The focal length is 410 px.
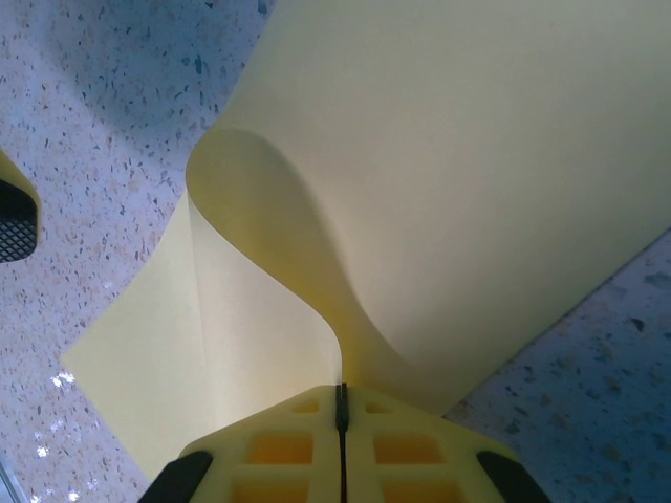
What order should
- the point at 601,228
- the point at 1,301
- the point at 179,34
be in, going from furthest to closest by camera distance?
the point at 1,301, the point at 179,34, the point at 601,228

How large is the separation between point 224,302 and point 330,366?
0.130 ft

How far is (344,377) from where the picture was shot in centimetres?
10.3

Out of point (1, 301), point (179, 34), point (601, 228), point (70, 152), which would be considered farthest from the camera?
point (1, 301)

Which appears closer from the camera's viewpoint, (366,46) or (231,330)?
(366,46)

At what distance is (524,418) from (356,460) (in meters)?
0.041

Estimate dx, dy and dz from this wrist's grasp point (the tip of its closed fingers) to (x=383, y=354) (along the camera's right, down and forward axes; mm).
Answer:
(10, -11, 4)

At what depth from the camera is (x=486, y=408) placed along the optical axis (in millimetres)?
85

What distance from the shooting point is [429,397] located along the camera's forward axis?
9.2 centimetres

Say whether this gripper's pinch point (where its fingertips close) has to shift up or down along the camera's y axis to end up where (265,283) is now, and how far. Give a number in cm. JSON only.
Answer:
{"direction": "up", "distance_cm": 2.7}

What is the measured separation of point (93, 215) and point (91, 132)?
0.102ft

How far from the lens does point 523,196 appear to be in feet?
0.253

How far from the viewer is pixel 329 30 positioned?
95 millimetres

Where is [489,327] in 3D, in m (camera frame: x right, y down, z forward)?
(0.031, 0.015, 0.084)

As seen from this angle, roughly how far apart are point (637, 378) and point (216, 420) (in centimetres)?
11.5

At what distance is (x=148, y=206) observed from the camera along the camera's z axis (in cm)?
13.8

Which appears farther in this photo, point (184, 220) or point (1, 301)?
point (1, 301)

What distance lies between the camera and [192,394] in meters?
0.137

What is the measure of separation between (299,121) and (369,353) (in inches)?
2.35

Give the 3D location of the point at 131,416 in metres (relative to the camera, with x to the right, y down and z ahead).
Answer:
(-0.080, 0.063, 0.159)

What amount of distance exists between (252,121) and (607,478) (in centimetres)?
11.2

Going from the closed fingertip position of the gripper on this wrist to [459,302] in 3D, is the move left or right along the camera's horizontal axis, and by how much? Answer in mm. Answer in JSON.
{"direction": "right", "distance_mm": 24}

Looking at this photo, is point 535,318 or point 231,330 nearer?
point 535,318

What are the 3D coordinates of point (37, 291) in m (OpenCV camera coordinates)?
(-0.141, 0.017, 0.191)

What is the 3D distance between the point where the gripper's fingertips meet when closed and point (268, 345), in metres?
0.031

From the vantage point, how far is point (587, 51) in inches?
2.73

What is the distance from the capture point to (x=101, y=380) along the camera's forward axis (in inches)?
6.64
